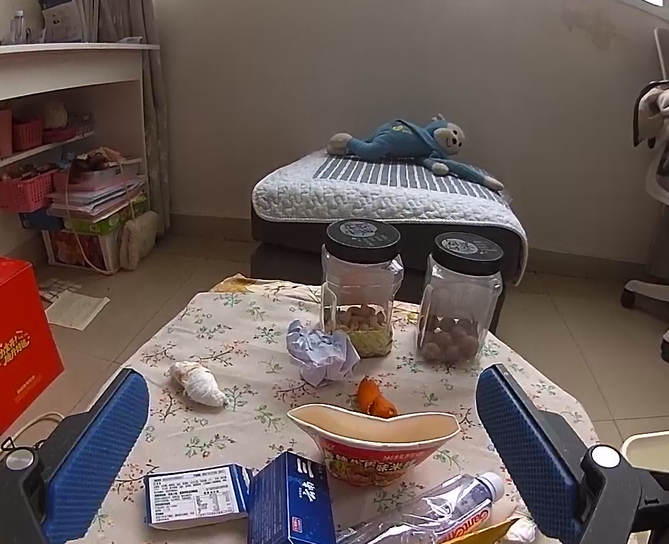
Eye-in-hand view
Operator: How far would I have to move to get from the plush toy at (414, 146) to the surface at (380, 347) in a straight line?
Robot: ~67.0 cm
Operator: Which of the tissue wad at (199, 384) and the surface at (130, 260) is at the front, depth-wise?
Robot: Pretty sure it's the tissue wad at (199, 384).
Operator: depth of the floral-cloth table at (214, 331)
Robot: Depth: 57.1 cm.
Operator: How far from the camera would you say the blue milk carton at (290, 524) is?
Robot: That's 24.7 cm.
